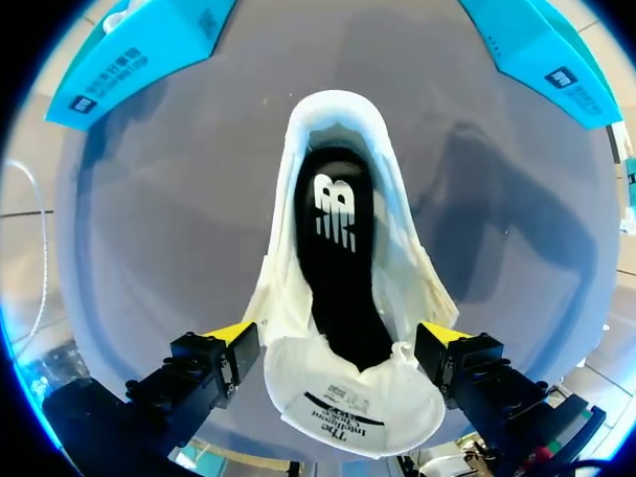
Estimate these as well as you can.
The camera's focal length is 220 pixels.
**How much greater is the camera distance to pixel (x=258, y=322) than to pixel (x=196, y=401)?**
Roughly 5.6 centimeters

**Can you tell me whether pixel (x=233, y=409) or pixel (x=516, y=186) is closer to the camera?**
Pixel (x=516, y=186)

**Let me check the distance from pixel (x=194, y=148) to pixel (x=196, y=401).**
Roughly 24.0 centimeters

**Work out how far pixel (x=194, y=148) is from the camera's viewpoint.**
Roughly 20.4 centimeters

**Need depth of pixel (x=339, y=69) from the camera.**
Roughly 18.8 centimeters

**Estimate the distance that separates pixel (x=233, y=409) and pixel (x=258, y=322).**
Roughly 25.8 centimeters

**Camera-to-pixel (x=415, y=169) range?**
Roughly 19.3 centimeters

